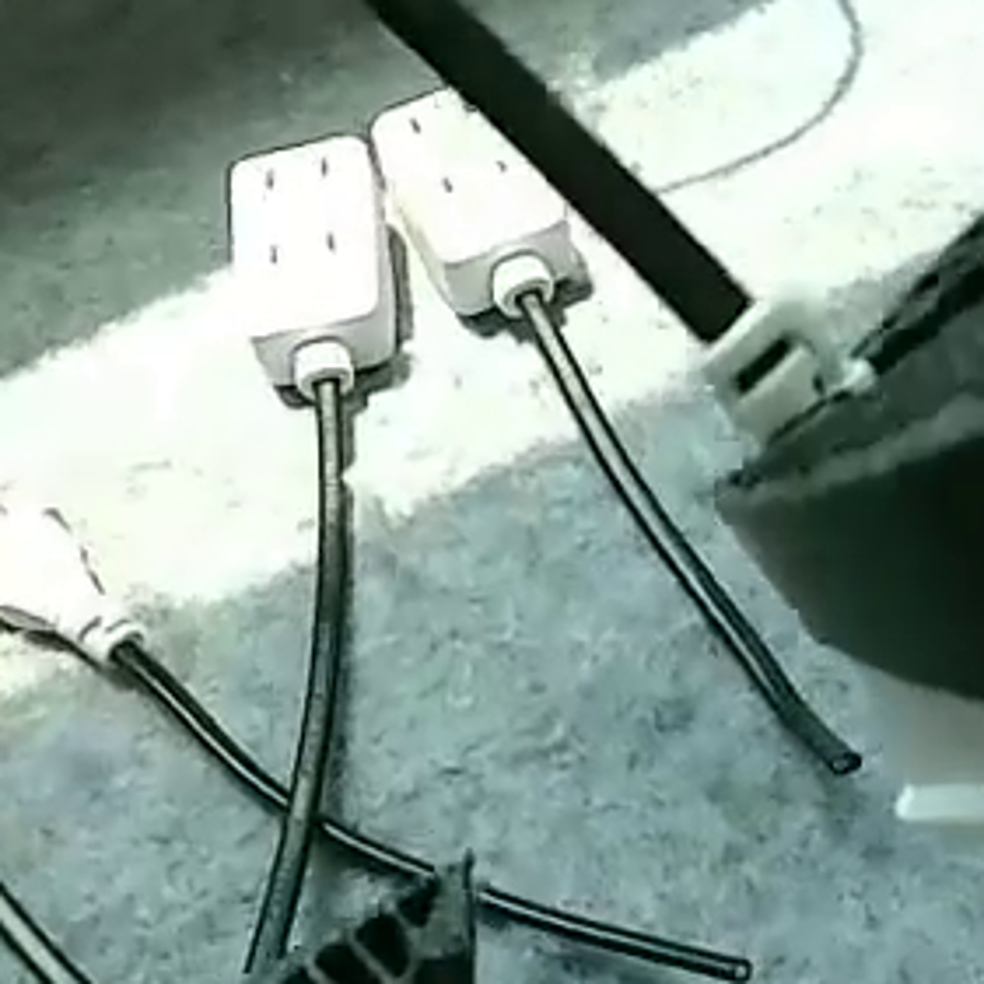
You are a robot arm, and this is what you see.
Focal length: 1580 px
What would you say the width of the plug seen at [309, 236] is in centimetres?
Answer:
3.0
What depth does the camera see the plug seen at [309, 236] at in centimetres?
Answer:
31.8
